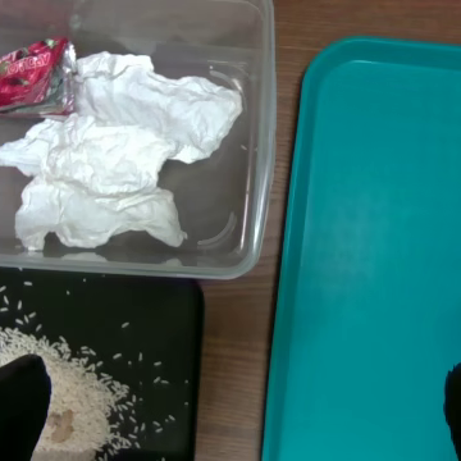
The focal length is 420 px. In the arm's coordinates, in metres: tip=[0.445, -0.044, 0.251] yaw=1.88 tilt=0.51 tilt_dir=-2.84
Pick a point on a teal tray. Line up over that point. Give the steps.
Teal tray: pixel (406, 301)
Where the gripper would land: (246, 288)
Gap right in the picture ≈ 0.133 m
Gap up in the picture ≈ -0.010 m
Picture right, in the arm's axes = (cos(yaw), sin(yaw)) = (cos(1.88), sin(1.88)) = (-0.304, 0.953)
Picture up, in the arm's axes = (-sin(yaw), cos(yaw)) = (-0.953, -0.304)
Move = gap right · picture right + gap up · picture up = 0.133 · (-0.304, 0.953) + (-0.010) · (-0.953, -0.304) = (-0.031, 0.130) m
New position = tip + move = (0.445, -0.044) + (-0.031, 0.130) = (0.414, 0.086) m
Length of the move = √((-0.031)² + 0.130²) = 0.134 m
Lined up before moving (within 0.02 m)? 0.134 ≥ 0.02, so no
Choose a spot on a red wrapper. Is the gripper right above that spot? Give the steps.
Red wrapper: pixel (19, 85)
Where the gripper would land: (246, 288)
Gap right in the picture ≈ -0.177 m
Gap up in the picture ≈ 0.156 m
Picture right, in the arm's axes = (cos(yaw), sin(yaw)) = (cos(1.88), sin(1.88)) = (-0.304, 0.953)
Picture up, in the arm's axes = (-sin(yaw), cos(yaw)) = (-0.953, -0.304)
Move = gap right · picture right + gap up · picture up = -0.177 · (-0.304, 0.953) + 0.156 · (-0.953, -0.304) = (-0.095, -0.216) m
New position = tip + move = (0.445, -0.044) + (-0.095, -0.216) = (0.350, -0.260) m
Length of the move = √((-0.095)² + (-0.216)²) = 0.236 m
Lined up (within 0.02 m)? 0.236 ≥ 0.02, so no
